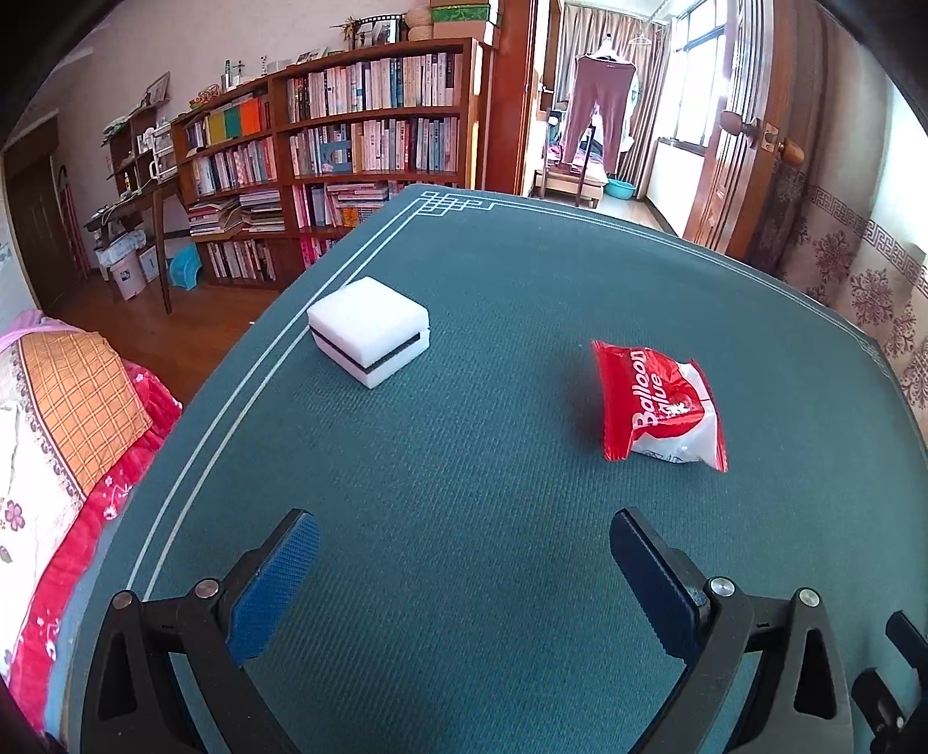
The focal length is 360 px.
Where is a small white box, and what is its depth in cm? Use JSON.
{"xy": [369, 328], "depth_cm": 16.4}
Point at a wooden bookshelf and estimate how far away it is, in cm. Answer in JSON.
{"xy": [471, 111], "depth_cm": 85.0}
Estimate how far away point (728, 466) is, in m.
0.153
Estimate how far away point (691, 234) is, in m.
1.043
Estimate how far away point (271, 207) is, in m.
1.260
